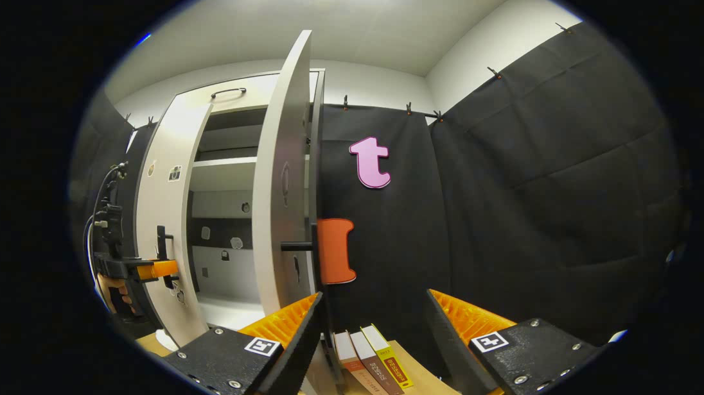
<question>Is the spot at <476, 293> located more distant from the camera compared to the spot at <420, 302>?</question>
<answer>no</answer>
<question>Tell me the distance between the camera and the spot at <473, 110>.</question>
<answer>813 mm</answer>
<question>Tell me the distance from the viewpoint to the spot at <214, 117>.</question>
<answer>451 mm</answer>
